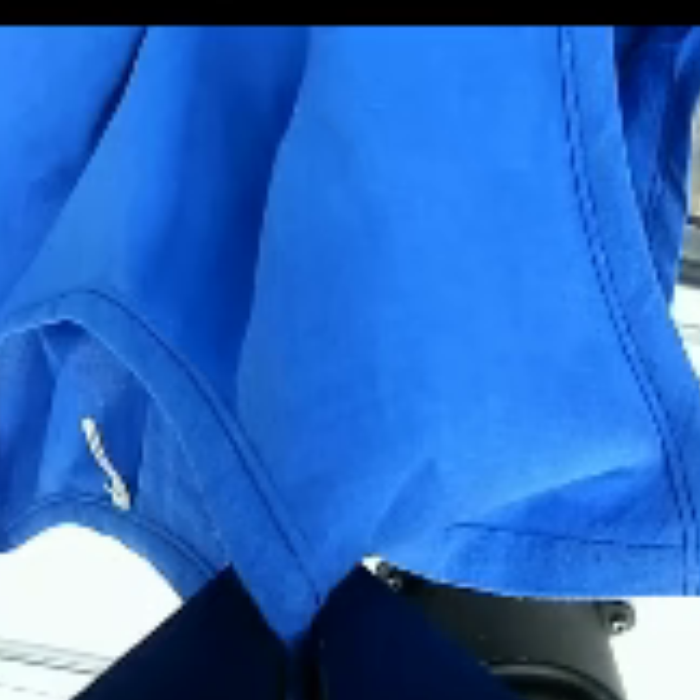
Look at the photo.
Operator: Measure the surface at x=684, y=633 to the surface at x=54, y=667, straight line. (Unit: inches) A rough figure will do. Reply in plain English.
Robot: Estimated: 12 inches.
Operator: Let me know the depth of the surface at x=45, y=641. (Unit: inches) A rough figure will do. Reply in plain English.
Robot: Looks like 19 inches.
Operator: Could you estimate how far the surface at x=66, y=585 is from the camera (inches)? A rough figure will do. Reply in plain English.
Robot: I'd say 19 inches.
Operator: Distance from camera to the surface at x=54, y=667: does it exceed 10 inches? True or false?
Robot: True
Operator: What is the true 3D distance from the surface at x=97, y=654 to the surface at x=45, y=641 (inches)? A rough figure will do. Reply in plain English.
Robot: Close to 1 inch.
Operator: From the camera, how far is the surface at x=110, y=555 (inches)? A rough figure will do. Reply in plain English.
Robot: Roughly 18 inches.
